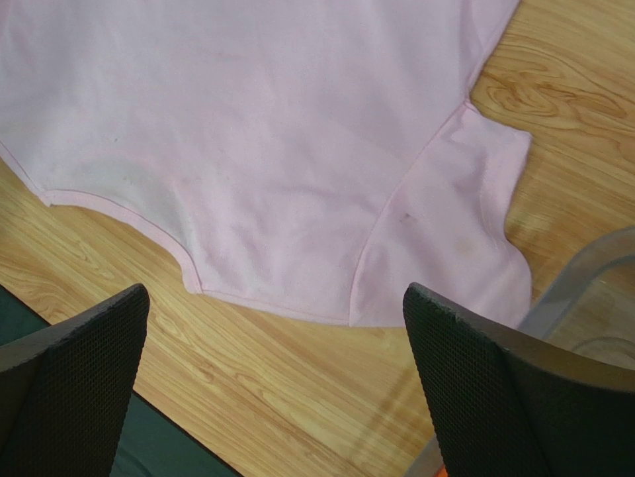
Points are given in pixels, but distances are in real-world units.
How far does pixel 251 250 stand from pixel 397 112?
6.02 inches

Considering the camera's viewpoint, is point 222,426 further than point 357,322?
Yes

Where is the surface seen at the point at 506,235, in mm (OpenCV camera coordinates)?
(128, -2, 302)

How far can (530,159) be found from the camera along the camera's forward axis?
297 millimetres

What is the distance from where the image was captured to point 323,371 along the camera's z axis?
338 mm

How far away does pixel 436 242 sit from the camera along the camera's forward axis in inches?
12.31

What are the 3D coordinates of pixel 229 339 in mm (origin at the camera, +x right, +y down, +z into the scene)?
(-74, 85, 355)

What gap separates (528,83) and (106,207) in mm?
350

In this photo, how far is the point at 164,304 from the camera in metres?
0.368

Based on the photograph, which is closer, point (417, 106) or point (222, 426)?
point (417, 106)

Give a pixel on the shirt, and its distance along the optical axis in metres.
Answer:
(259, 148), 0.338 metres

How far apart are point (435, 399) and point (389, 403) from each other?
22.1 cm

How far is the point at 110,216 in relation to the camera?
1.227 feet

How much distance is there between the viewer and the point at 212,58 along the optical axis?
1.124 ft

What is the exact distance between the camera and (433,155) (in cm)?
30.9

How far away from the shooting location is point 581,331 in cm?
29.3

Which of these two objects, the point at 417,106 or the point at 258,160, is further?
the point at 258,160

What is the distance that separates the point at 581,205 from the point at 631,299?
0.216ft
